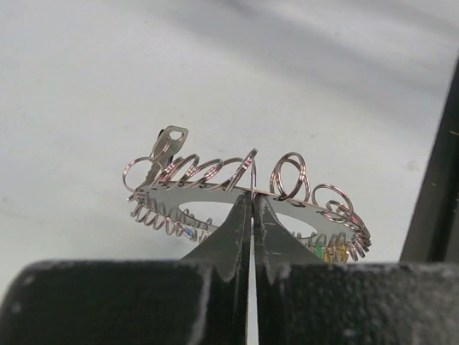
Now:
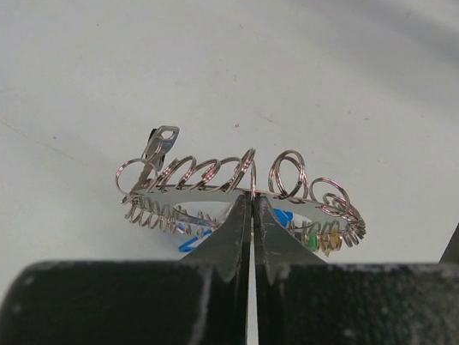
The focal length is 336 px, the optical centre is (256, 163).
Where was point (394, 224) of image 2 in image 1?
hidden
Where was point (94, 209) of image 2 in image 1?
hidden
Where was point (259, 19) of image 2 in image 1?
[199, 56]
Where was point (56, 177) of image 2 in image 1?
[12, 240]
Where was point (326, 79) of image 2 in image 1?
[270, 104]
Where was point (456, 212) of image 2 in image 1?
[407, 210]
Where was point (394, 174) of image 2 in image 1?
[346, 184]
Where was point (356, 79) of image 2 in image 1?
[298, 100]
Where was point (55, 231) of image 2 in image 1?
hidden
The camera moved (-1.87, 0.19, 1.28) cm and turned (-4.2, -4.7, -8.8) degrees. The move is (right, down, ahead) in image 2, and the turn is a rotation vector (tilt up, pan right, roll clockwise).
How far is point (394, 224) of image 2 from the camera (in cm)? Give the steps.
Match in image 1: hidden, so can't triangulate
Estimated depth: about 34.1 cm
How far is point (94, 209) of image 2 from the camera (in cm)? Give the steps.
Match in image 1: hidden, so can't triangulate
Estimated depth: about 33.8 cm
